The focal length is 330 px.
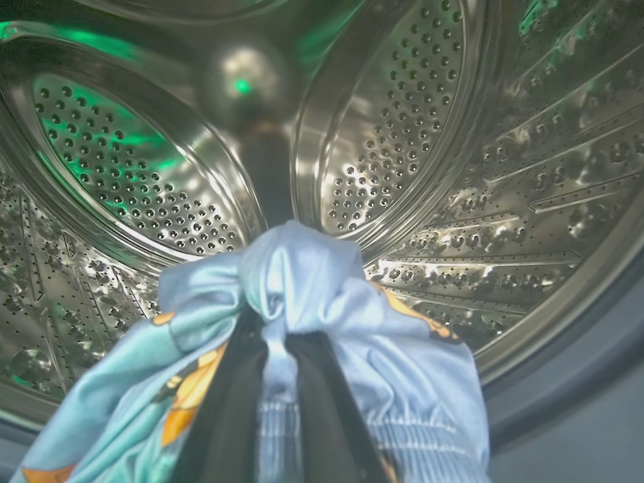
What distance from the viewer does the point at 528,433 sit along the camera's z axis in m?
0.142

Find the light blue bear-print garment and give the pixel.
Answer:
(328, 295)

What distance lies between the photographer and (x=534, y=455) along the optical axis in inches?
5.28

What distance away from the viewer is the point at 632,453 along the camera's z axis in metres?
0.110

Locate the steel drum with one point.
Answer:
(127,174)

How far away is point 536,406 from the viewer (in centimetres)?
14.5

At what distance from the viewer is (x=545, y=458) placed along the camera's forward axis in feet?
0.429

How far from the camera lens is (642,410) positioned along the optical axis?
0.113 meters
